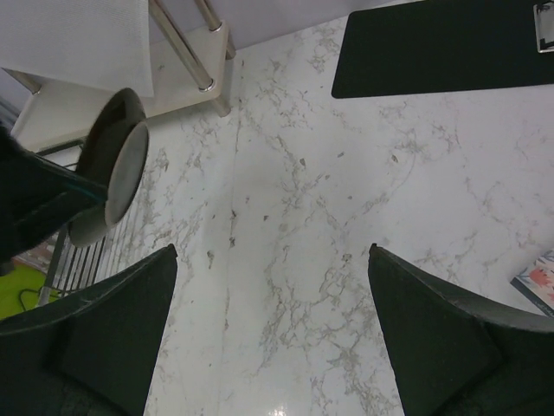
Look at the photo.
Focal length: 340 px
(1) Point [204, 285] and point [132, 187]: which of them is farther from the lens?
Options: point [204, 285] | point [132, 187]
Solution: point [204, 285]
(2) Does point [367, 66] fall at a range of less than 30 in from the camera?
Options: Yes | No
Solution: Yes
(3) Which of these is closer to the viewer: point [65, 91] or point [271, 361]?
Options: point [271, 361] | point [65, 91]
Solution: point [271, 361]
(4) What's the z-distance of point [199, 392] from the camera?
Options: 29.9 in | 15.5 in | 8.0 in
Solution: 15.5 in
